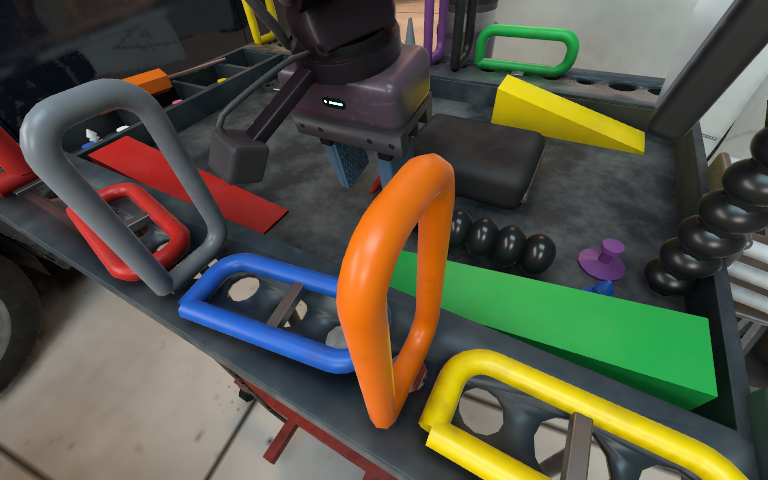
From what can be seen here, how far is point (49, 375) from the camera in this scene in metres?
1.124

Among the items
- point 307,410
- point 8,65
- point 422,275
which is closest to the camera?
point 422,275

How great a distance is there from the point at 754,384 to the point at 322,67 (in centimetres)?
122.3

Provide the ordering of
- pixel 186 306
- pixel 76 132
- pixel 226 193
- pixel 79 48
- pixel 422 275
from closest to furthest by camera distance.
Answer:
pixel 422 275
pixel 186 306
pixel 226 193
pixel 76 132
pixel 79 48

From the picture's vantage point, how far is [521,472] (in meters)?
0.129

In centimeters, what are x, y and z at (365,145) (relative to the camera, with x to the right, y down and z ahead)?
(-1.3, -6.9, 23.7)

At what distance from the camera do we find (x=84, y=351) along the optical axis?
3.868 ft

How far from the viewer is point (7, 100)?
0.928 m

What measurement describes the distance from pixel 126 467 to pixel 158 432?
0.331ft

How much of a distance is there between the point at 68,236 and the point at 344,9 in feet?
0.894

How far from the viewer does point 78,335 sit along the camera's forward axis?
1226 millimetres

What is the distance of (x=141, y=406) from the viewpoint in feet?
3.400

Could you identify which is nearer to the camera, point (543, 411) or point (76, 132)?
point (543, 411)

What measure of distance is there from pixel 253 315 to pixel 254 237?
6.9 cm

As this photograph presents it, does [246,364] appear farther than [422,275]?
Yes

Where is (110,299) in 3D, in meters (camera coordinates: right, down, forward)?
(-1.118, 0.243, 1.332)

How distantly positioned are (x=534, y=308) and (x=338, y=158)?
189 mm

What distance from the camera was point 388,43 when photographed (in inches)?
7.52

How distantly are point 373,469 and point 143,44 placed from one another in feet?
5.307

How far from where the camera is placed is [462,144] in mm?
300

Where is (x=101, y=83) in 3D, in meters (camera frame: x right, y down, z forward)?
(-0.127, -0.071, 0.147)

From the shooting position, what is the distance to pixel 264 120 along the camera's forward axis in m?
0.186

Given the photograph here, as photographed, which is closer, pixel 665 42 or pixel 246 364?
pixel 246 364
